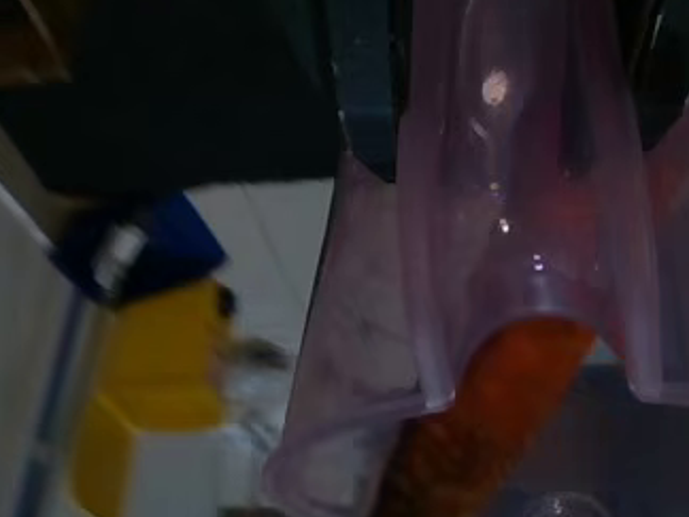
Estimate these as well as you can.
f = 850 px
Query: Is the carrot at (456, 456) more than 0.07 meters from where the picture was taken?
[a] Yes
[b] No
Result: a
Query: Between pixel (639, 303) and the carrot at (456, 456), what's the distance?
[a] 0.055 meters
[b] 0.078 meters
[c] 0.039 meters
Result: c
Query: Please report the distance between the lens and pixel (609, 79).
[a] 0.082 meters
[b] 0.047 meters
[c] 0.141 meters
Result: a
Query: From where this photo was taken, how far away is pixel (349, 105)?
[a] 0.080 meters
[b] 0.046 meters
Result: a
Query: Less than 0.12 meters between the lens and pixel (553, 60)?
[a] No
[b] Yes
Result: b
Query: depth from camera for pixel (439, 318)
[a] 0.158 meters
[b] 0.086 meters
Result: b
